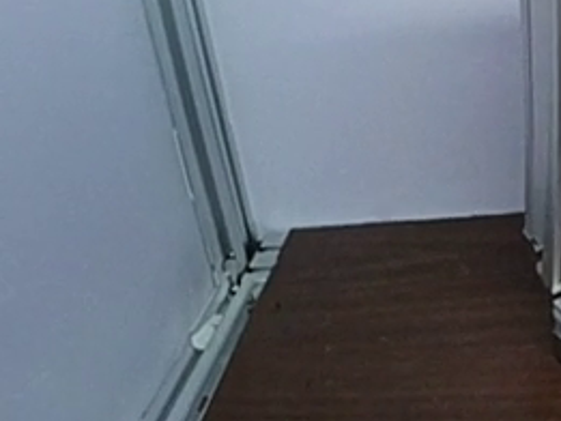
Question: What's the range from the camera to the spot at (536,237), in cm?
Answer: 32.0 centimeters.

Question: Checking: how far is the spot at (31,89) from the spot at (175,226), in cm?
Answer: 16.7 centimeters.

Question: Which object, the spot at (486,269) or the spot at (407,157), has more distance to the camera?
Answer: The spot at (407,157).

